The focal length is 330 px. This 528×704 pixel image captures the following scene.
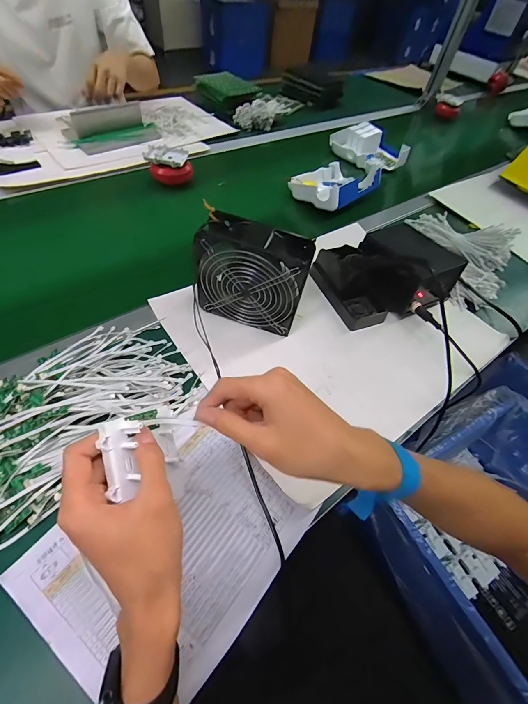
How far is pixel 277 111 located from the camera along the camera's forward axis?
37.16 inches

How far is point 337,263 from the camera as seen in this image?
538 mm

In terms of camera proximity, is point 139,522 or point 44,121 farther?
point 44,121

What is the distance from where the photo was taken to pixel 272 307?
0.465 meters

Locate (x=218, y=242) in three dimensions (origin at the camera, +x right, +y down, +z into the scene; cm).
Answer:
(-5.8, -13.9, 41.1)

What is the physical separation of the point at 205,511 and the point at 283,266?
0.300 m

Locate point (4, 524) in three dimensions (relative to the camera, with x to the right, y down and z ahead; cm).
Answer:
(-25.5, 17.0, 32.1)

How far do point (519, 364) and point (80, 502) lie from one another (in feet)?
4.024

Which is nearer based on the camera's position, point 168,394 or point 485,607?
point 168,394

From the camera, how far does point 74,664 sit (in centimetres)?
27.6

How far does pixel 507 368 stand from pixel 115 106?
1.321 meters

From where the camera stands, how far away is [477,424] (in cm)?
63.6

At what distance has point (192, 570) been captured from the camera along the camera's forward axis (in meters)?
0.328

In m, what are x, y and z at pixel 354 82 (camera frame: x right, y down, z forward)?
(0.368, -1.089, 1.318)

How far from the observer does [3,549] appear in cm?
31.7

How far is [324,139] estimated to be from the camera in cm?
89.8

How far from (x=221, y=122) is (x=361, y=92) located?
76.9 cm

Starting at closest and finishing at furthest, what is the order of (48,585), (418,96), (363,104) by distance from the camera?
(48,585) → (418,96) → (363,104)

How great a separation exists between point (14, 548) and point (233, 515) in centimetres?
21.4

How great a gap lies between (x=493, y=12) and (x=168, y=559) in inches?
78.06

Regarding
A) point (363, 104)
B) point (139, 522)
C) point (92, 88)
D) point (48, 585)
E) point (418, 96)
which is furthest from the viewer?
point (363, 104)

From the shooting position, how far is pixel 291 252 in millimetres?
423

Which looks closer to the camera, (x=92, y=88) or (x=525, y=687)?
(x=525, y=687)
